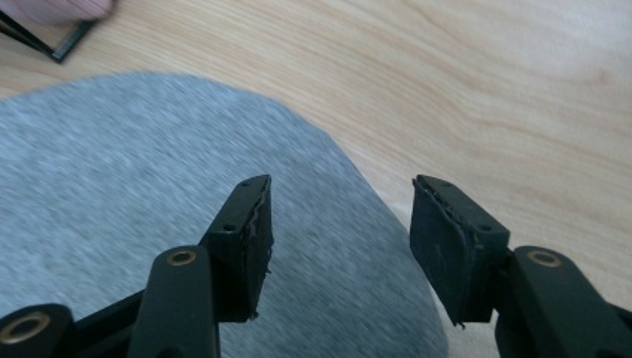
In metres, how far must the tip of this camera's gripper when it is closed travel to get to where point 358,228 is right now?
0.02

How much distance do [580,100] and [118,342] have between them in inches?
7.20

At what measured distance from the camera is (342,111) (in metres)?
0.14

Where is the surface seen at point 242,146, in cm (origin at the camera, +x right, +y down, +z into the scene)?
(-2.9, -1.3, 12.9)

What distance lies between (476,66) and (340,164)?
79mm

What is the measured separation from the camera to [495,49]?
0.480 feet

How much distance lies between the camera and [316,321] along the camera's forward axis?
11.2 centimetres

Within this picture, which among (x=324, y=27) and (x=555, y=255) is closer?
(x=555, y=255)

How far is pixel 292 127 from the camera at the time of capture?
0.428ft

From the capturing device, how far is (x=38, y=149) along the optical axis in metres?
0.13

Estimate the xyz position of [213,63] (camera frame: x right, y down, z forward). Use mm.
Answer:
(-46, -53, 146)

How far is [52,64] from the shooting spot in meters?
0.15

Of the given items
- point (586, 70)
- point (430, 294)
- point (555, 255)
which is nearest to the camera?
point (555, 255)

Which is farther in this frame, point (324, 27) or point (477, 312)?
point (324, 27)

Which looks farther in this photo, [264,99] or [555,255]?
[264,99]

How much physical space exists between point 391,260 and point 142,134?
0.360 feet

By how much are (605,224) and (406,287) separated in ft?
0.27

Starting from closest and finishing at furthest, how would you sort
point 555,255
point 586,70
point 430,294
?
point 555,255, point 430,294, point 586,70

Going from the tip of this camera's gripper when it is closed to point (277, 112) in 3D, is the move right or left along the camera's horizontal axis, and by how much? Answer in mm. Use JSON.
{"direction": "left", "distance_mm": 24}

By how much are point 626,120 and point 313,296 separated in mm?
150

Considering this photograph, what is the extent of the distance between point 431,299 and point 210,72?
0.13 meters

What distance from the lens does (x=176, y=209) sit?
0.12 m

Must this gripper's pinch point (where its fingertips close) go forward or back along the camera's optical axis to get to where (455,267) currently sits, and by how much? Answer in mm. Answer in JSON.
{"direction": "back", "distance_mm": 38}

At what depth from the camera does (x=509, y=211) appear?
0.415 ft

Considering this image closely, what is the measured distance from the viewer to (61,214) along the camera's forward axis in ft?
0.40

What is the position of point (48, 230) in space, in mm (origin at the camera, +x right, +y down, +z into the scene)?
(-101, 19, 122)

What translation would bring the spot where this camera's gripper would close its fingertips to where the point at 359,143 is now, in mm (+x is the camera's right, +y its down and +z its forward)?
(10, -23, 22)
